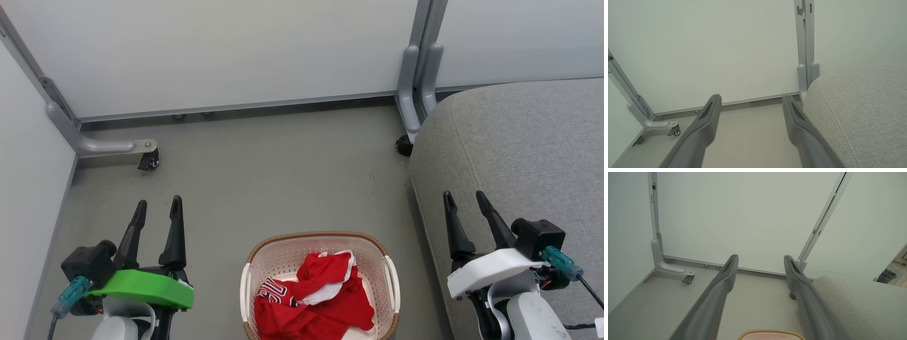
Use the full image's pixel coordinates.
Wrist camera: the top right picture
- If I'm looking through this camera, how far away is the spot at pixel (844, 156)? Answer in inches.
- 10.4 inches.
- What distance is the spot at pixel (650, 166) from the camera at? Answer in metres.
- 0.710 metres.
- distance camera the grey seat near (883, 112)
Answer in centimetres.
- 28.2 centimetres.
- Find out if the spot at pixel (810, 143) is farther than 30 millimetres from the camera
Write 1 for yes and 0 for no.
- 1
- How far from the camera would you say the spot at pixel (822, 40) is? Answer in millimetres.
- 740 millimetres.
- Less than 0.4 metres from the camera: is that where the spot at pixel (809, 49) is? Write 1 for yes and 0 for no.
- 0
